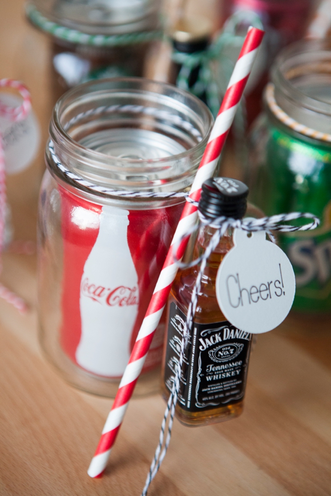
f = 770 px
Guess the length of the mini jack daniel's bottle at 209,321. A rough figure will do. Reply in plain English. -> It's about 4 inches long.
How long is the clear glass mason jar at 111,225 in actual size? A rough figure will do. Reply in plain English. -> 6 inches, roughly.
Could a parallel gripper set to 3 inches close around the mini jack daniel's bottle at 209,321? (yes/no) -> yes
What's the camera's distance to the mini jack daniel's bottle at 209,321? A rough figure will do. Reply in plain English. -> Roughly 14 inches from the viewpoint.
